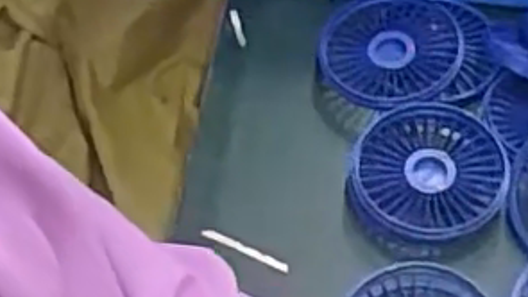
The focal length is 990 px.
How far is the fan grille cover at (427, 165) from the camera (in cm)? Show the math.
Edge pixels: (347, 172), (510, 172)
Physical size ≈ 9.7 cm
Apparent size = 510 - 347 = 163 px
Distance = focal length × physical size / apparent size = 990 × 9.7 / 163 = 58.9 cm
